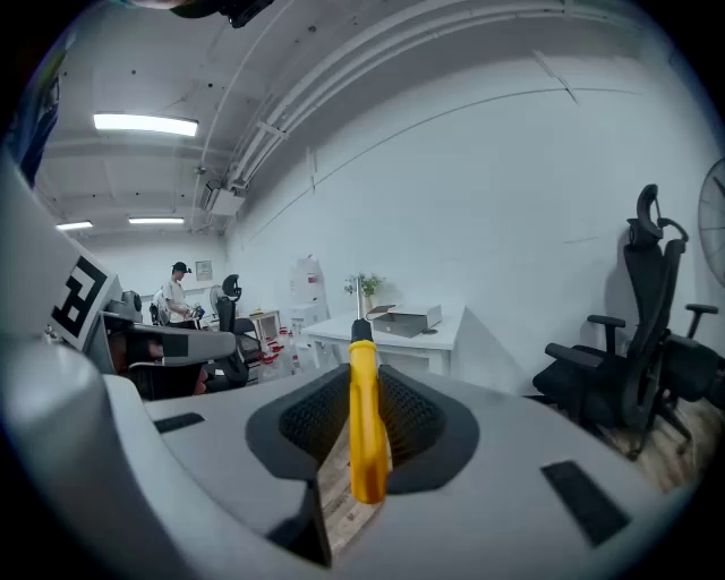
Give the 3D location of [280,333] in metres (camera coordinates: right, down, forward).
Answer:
(-1.156, 0.643, 2.136)

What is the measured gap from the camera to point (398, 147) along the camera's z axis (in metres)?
1.15

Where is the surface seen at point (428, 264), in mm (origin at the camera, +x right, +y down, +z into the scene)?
(436, -150, 1149)

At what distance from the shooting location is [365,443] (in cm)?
7.7

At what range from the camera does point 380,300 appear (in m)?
1.42

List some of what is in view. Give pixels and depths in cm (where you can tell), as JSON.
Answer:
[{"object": "person", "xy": [178, 298]}, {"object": "handle", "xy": [363, 420], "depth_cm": 8.7}, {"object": "grey box", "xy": [407, 322]}]

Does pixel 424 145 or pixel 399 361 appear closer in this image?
pixel 424 145

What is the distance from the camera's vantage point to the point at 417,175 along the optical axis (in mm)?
1098

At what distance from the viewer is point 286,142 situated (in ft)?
6.83

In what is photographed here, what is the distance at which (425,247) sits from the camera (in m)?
1.15

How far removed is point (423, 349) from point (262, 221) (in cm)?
322.3

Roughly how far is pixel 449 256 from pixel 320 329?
954mm

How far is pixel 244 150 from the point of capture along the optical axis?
6.053ft

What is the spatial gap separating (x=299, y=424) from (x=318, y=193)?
204.7 cm

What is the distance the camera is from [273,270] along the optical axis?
2.54 meters

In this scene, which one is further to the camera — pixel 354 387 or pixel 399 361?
pixel 399 361

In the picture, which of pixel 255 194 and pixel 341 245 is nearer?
pixel 341 245

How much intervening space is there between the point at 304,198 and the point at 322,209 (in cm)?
41.2
